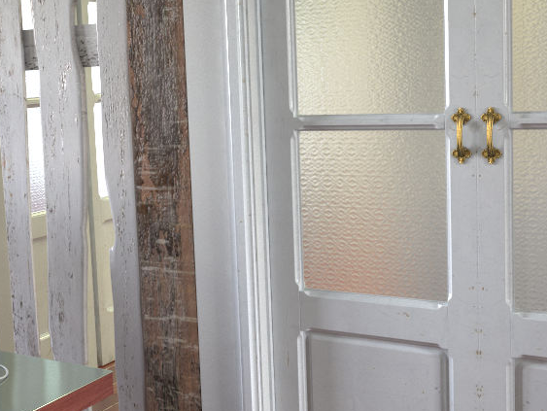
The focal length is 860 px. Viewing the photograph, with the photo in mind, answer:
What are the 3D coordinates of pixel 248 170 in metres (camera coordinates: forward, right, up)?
(2.11, -0.06, 0.09)

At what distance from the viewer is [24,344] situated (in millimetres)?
2632

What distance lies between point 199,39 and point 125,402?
1068mm

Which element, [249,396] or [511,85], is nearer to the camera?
[511,85]

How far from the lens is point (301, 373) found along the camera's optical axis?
2201 mm

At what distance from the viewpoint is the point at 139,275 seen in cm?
239

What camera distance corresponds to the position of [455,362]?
2.00 m

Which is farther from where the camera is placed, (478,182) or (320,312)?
(320,312)

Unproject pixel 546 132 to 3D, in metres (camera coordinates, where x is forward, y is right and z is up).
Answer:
(1.85, 0.57, 0.15)

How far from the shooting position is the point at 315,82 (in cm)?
207

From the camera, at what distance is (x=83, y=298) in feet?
8.18

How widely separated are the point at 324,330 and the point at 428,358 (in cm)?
26

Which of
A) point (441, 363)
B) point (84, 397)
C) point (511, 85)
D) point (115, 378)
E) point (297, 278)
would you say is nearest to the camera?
point (84, 397)

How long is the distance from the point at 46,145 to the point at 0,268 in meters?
0.78

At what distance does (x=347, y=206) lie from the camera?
208cm

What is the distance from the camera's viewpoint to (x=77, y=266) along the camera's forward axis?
2.49 metres

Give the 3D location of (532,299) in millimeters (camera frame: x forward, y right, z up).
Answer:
(1914, 558, -202)

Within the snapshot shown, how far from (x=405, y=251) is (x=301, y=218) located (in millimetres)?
272

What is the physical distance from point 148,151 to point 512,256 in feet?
3.11

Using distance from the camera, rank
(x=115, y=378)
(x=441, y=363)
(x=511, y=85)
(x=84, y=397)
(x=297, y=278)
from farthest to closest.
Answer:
(x=115, y=378)
(x=297, y=278)
(x=441, y=363)
(x=511, y=85)
(x=84, y=397)

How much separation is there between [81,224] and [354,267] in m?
0.84

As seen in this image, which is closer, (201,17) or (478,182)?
(478,182)

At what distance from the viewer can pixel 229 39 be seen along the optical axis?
2.07m
